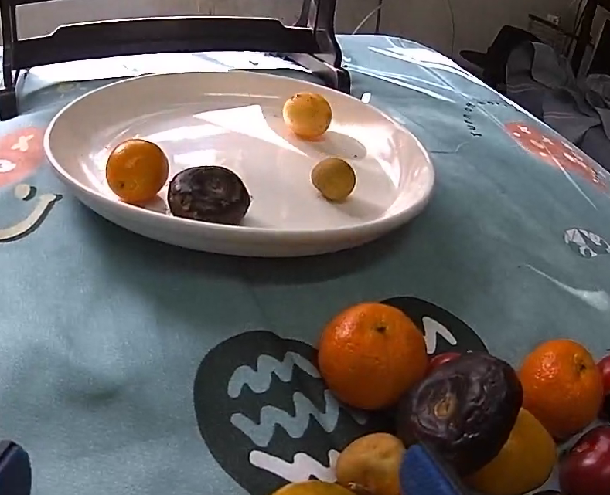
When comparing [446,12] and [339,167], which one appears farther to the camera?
[446,12]

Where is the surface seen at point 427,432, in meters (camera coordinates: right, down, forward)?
(0.043, 0.060, 0.147)

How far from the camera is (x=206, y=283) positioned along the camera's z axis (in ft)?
0.739

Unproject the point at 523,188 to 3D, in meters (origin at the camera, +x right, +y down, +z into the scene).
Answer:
(0.192, -0.055, 0.384)

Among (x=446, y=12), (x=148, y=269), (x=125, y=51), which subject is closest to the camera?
(x=148, y=269)

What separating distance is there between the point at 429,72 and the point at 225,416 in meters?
0.588

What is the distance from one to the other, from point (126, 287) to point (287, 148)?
182 mm

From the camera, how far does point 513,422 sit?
0.463 feet

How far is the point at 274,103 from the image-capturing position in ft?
1.328

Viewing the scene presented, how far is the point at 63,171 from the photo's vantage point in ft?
0.731

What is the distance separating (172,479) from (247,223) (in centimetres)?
15.0

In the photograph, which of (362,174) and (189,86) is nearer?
(362,174)

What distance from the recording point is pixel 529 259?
11.99 inches

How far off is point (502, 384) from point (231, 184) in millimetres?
168

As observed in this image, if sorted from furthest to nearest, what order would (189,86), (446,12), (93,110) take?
(446,12)
(189,86)
(93,110)

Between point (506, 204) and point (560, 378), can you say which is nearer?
point (560, 378)

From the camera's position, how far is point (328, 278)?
0.246m

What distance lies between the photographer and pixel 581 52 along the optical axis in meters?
1.364

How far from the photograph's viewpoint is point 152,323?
198 millimetres

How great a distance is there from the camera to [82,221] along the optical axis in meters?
0.247

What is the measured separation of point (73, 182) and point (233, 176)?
85 mm

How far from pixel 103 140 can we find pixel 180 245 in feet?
0.475

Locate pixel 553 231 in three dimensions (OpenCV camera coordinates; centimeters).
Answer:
(19.7, -1.8, 33.9)
